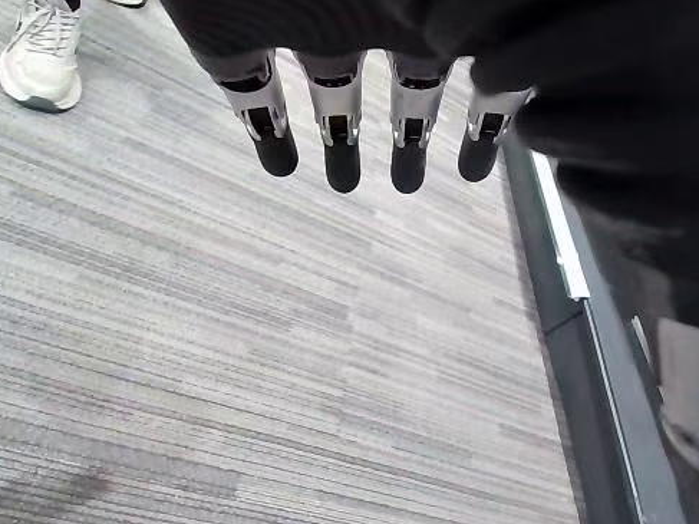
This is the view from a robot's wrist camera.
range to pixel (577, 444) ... 741 millimeters
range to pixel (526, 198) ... 1100 millimeters
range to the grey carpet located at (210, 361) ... 599 millimeters
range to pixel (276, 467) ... 554 millimeters
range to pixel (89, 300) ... 579 millimeters
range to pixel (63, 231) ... 617 millimeters
